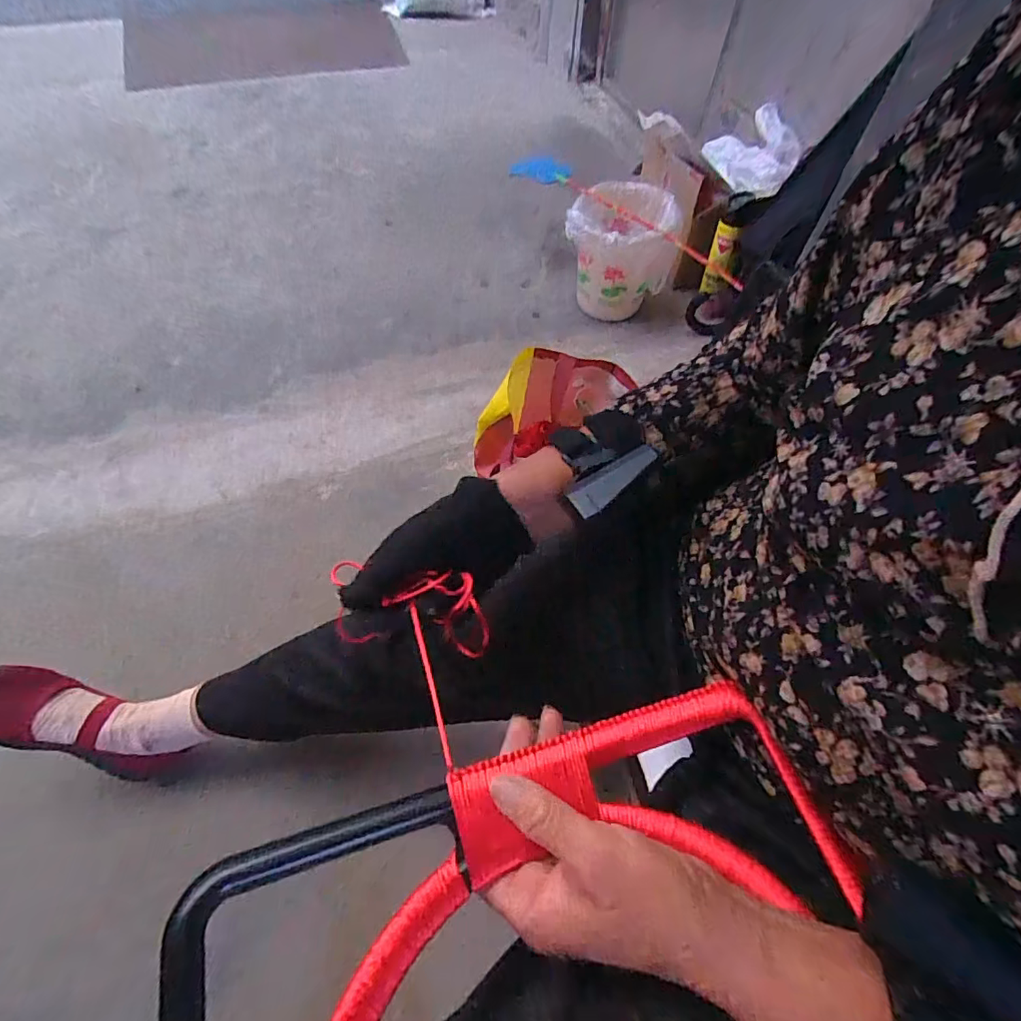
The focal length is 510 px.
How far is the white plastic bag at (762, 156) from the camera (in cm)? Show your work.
Opposite edges: (719, 177), (793, 128)
Actual span ~ 19.0 cm
Apparent span = sqrt((793 - 719)**2 + (177 - 128)**2) = 89 px
Distance = focal length * actual span / apparent span = 510 * 19.0 / 89 = 108.9 cm
